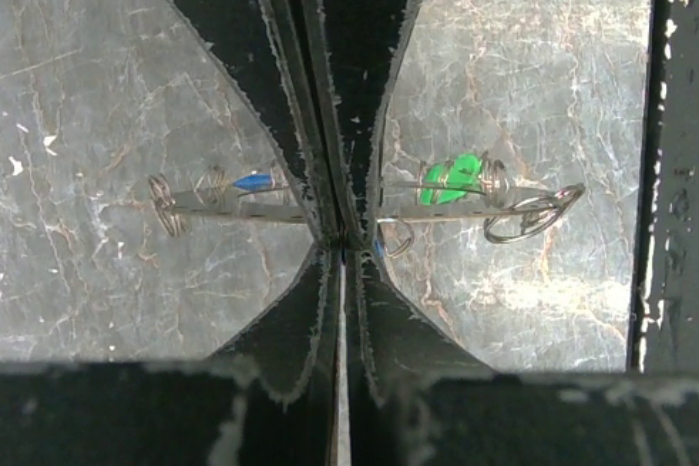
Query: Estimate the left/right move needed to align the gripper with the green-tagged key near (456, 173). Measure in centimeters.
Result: right by 6.0
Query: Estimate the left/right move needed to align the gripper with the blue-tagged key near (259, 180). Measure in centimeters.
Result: left by 4.8
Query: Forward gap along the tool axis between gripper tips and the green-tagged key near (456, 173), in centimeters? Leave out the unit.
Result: 13.1
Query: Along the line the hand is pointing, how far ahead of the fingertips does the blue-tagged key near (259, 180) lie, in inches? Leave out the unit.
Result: 5.2
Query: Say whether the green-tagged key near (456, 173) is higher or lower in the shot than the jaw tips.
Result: higher
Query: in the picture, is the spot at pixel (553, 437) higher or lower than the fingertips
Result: lower
